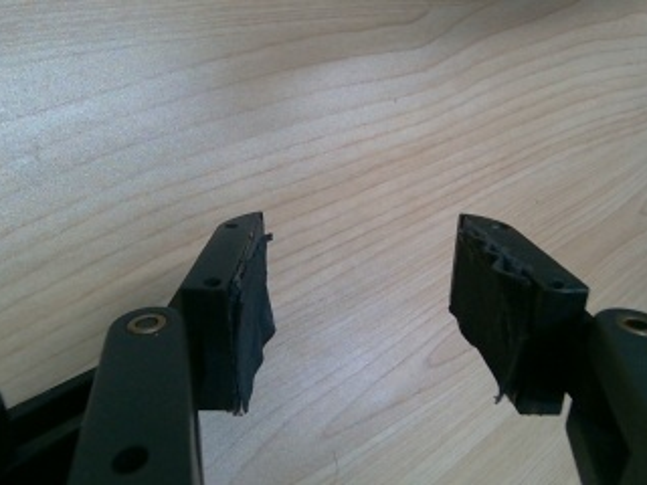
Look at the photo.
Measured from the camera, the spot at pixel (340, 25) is 15.3cm away.
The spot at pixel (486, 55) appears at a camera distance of 19.2cm.
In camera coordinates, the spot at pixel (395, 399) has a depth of 16.4cm.
